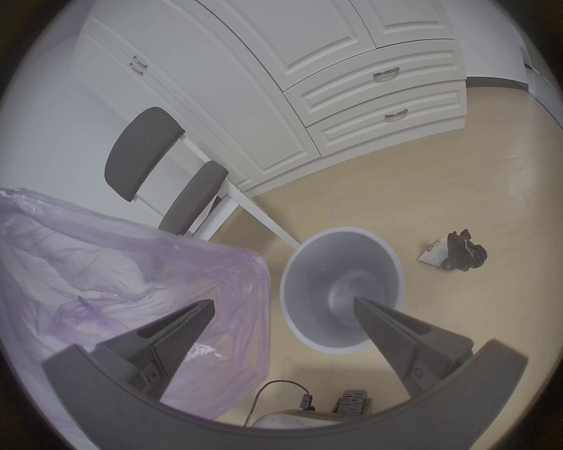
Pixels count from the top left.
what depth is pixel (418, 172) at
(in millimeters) 458
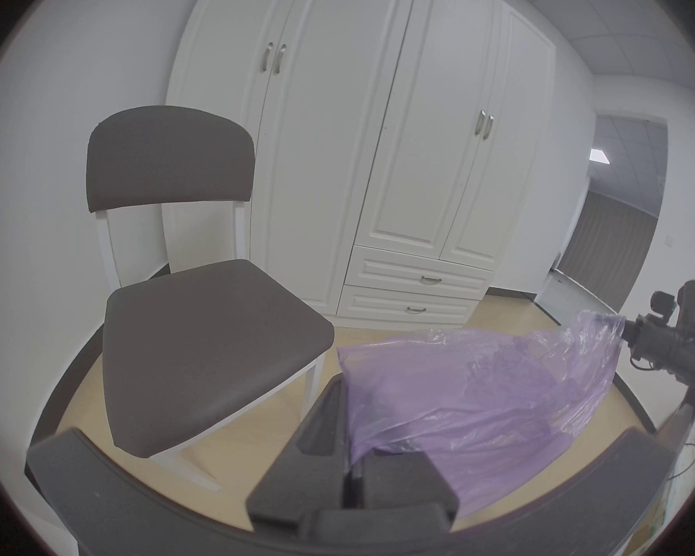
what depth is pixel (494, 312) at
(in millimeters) 1487
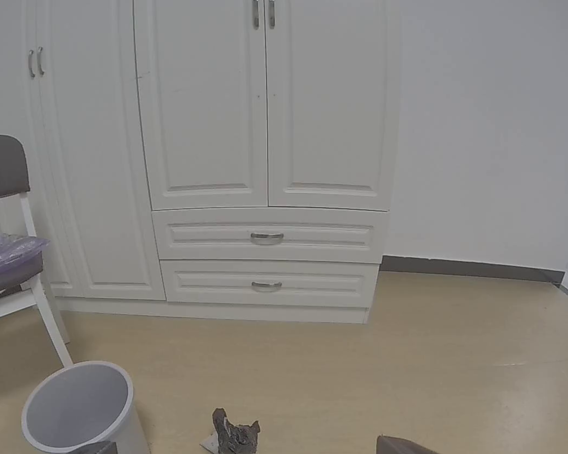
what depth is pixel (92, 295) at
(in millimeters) 1009
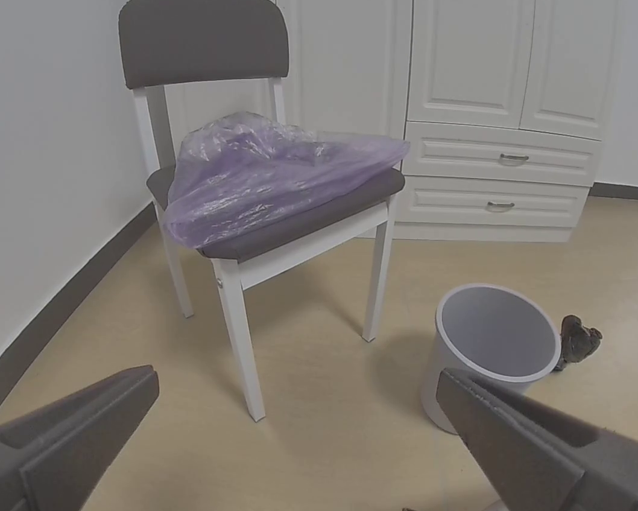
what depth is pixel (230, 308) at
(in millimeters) 419
